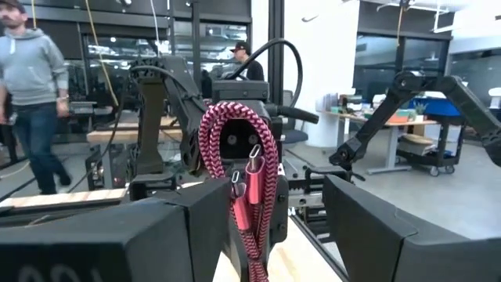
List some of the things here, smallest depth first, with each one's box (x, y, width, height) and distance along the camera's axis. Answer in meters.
blue plastic bin: [408, 97, 53, 20]; 3.176 m
black utility cart: [397, 114, 69, 63]; 3.439 m
cardboard box: [413, 125, 13, 11]; 3.766 m

